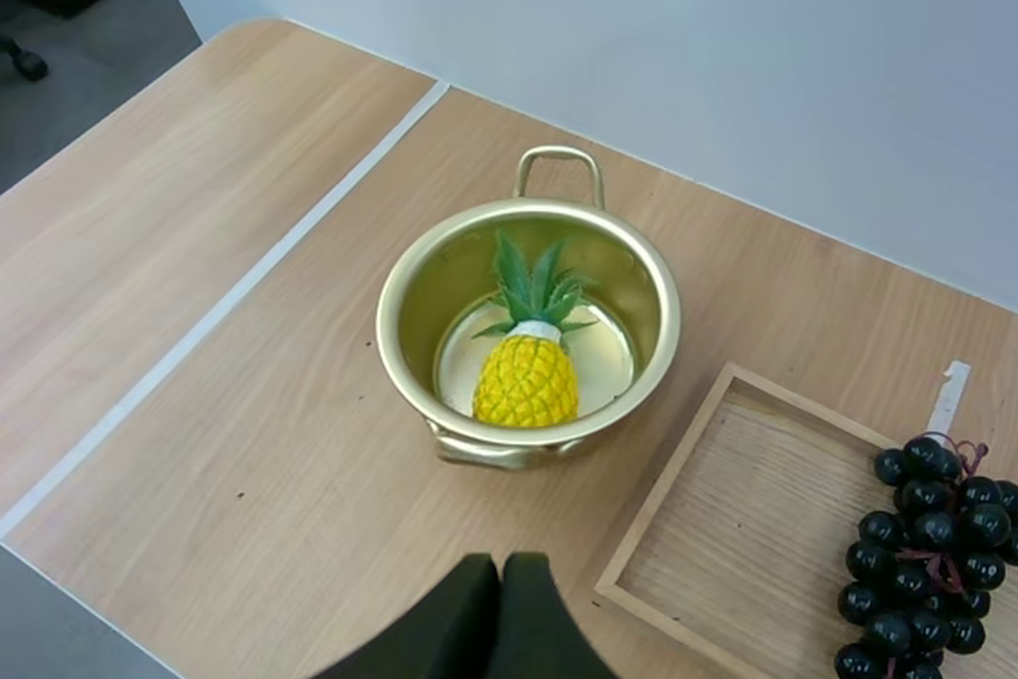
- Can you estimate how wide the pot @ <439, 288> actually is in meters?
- My estimate is 0.164 metres.
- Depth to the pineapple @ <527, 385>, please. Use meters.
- About 0.377 metres.
